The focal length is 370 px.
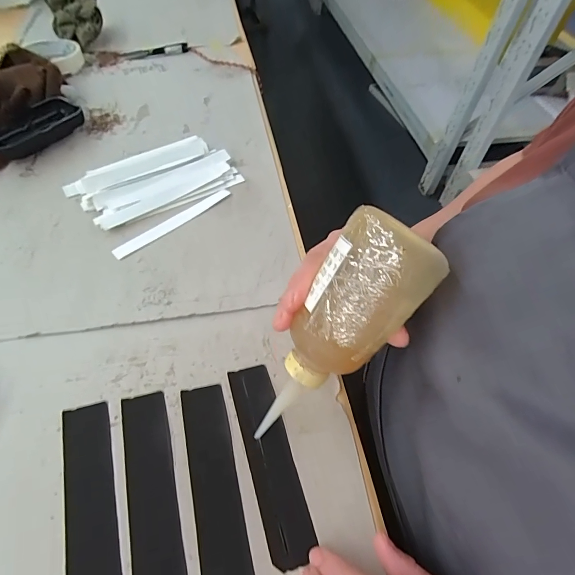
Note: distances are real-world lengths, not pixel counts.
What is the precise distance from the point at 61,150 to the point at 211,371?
35.1cm

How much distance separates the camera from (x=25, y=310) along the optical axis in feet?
1.061

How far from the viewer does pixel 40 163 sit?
0.438 metres

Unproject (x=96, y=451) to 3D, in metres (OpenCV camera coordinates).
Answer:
(-0.141, 0.121, 0.263)

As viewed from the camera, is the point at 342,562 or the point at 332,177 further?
the point at 332,177

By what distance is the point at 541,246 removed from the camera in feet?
0.636

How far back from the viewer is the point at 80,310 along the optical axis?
32.7cm

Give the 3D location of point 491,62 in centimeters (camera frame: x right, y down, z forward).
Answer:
(66.2, -72.5, 125.3)

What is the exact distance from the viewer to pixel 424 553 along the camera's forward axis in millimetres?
242

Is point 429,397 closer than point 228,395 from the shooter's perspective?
Yes

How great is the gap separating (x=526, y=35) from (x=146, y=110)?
1.198 meters

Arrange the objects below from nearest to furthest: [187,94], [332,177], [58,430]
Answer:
[58,430] → [187,94] → [332,177]

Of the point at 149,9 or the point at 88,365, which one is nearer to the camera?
the point at 88,365

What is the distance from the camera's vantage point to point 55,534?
22.7 cm

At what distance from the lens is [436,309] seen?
22.4cm

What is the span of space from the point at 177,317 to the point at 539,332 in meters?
0.265

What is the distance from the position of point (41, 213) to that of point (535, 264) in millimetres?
440

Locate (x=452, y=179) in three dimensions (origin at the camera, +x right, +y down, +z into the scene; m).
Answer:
(0.662, -0.430, 1.517)

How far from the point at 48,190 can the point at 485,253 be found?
0.436 metres

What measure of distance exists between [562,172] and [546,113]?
6.463 ft

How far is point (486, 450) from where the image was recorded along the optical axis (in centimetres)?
17.6

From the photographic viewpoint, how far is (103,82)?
55.6 centimetres

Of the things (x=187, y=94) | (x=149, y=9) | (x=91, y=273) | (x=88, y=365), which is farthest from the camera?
(x=149, y=9)
